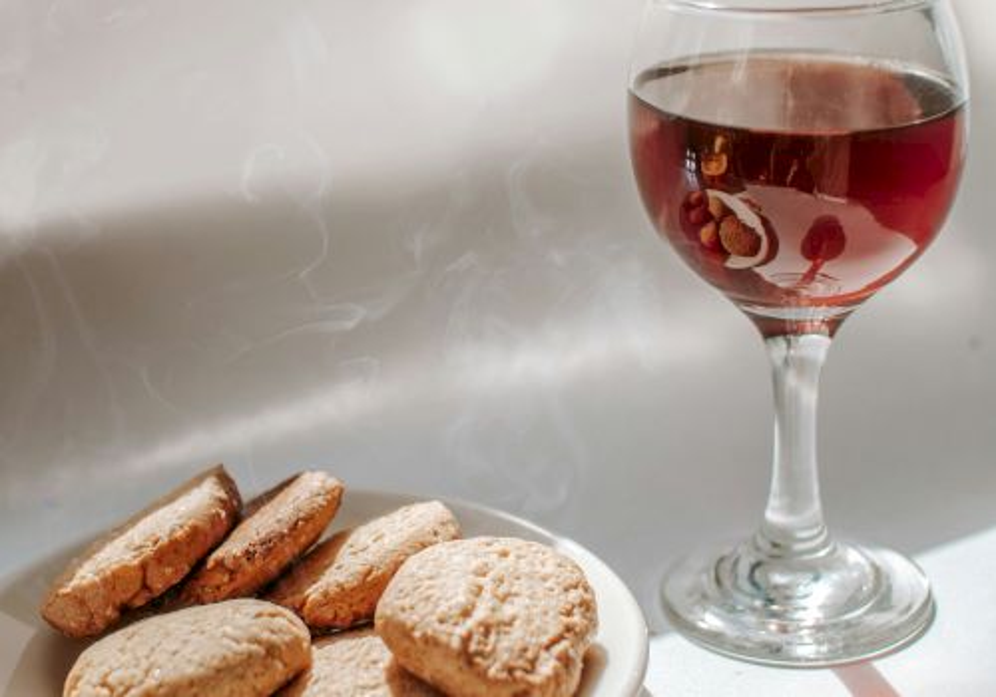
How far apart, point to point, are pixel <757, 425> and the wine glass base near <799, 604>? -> About 126 millimetres.
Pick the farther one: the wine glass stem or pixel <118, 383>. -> Pixel <118, 383>.
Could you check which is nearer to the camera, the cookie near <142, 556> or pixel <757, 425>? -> The cookie near <142, 556>.
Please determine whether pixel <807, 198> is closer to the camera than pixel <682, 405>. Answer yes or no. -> Yes.
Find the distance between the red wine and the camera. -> About 649 millimetres.
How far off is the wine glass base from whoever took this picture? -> About 704 millimetres.
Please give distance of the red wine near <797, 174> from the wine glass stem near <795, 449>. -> About 92 millimetres.
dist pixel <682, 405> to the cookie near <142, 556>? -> About 239 millimetres.
